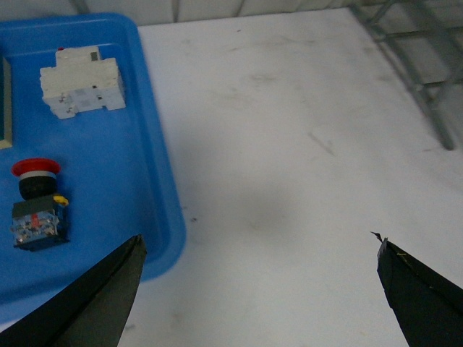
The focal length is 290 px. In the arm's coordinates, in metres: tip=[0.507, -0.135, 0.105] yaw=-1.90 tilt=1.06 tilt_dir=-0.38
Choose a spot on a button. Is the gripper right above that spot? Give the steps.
Button: pixel (37, 199)
Where the gripper would land: (219, 305)
Offset right in the image ≈ -0.160 m
Offset up in the image ≈ 0.073 m
Image right, in the arm's axes = (cos(yaw), sin(yaw)) = (cos(-1.90), sin(-1.90)) = (-0.323, -0.946)
Image up, in the arm's axes = (-sin(yaw), cos(yaw)) = (0.946, -0.323)
Move = offset right × image right + offset up × image up = -0.160 × (-0.323, -0.946) + 0.073 × (0.946, -0.323) = (0.121, 0.128) m
Goal = tip + move = (0.507, -0.135) + (0.121, 0.128) = (0.628, -0.007) m
Distance to move = √(0.121² + 0.128²) = 0.176 m
Lined up (within 0.02 m)? 0.176 ≥ 0.02, so no
